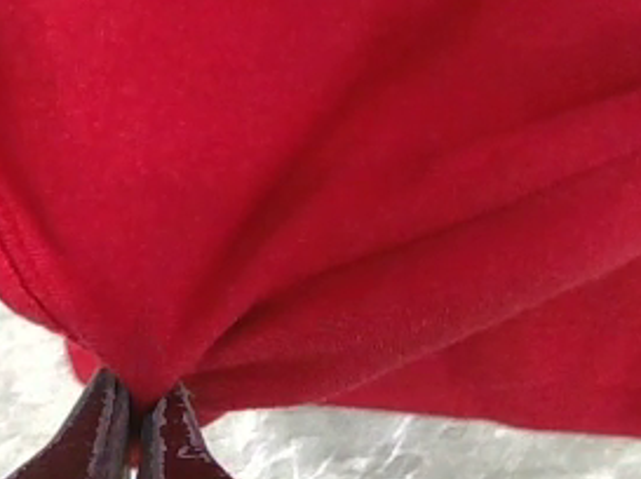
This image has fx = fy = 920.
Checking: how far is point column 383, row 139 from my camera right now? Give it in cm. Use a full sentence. Measured from the camera, point column 383, row 139 is 21.6 cm away.
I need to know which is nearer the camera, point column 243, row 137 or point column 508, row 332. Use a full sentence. The nearer to the camera, of point column 243, row 137 and point column 508, row 332, is point column 243, row 137.
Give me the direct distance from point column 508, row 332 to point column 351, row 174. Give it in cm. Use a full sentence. Going straight from point column 508, row 332 to point column 351, row 174 covers 6.6 cm.
